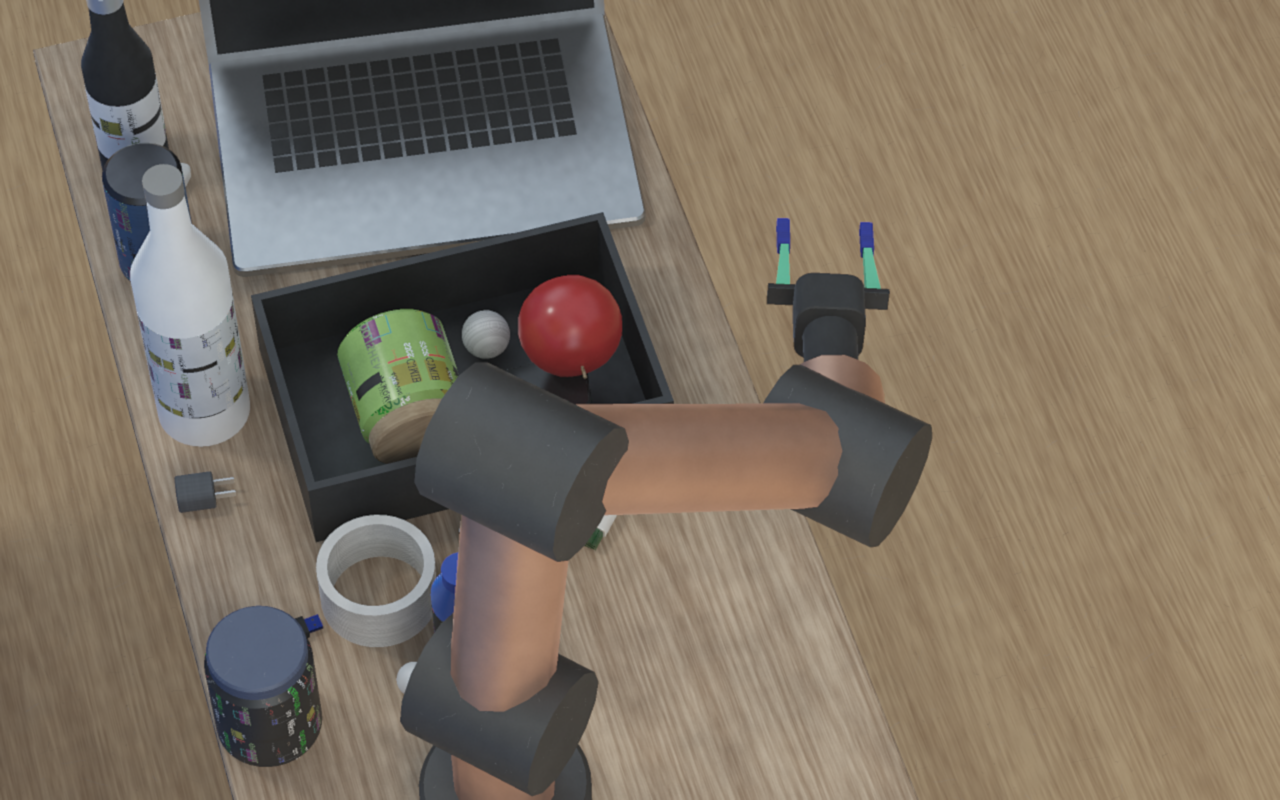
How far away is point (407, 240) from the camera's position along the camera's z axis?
114.37 inches

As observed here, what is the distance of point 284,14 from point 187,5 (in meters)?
1.121

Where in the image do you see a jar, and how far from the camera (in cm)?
[396, 379], 269.7 cm

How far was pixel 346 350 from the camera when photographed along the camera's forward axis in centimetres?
273.4

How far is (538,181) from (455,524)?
349 mm

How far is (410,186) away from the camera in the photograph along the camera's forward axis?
9.641ft

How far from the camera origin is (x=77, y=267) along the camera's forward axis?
3.855m

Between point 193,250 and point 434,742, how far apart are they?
43.9 cm

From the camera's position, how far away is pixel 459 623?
2.392m

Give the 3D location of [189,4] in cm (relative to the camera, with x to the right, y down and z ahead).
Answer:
(-53.7, -47.2, 408.0)

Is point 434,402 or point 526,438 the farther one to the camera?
point 434,402

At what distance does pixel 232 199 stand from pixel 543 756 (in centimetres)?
70.5

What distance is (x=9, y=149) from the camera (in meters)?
3.953

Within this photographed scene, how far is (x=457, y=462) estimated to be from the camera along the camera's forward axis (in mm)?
2260

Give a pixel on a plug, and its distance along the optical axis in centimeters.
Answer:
(199,491), 274.4 centimeters

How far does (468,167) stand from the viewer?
295.1cm

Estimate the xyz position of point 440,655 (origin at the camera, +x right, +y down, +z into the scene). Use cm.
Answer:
(-14.3, 18.3, 244.6)

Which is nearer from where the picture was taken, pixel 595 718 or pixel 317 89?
pixel 595 718

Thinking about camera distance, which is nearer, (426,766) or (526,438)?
(526,438)
